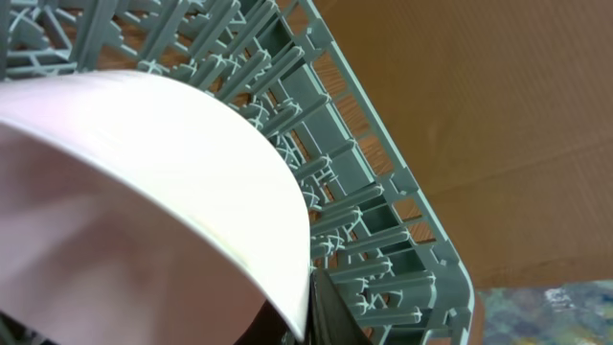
Given pixel (583, 201) and pixel (192, 187), the farther one from the lens is pixel (583, 201).
From the lens, pixel (552, 196) is about 0.445 metres away.
Along the camera's viewing axis, pixel (585, 325) is 0.499 metres out.
Between pixel (606, 174) and pixel (339, 269), the one lying at greater depth is pixel (606, 174).
Pixel (177, 285) appears at a camera distance of 0.129 metres.
The straight-line distance between pixel (583, 201) and pixel (606, 174) is 0.045 metres.
Taking depth into account, pixel (177, 285) and pixel (192, 187) are 0.080 metres apart.
Pixel (552, 196) lies at a distance from pixel (585, 325) of about 0.239 metres.
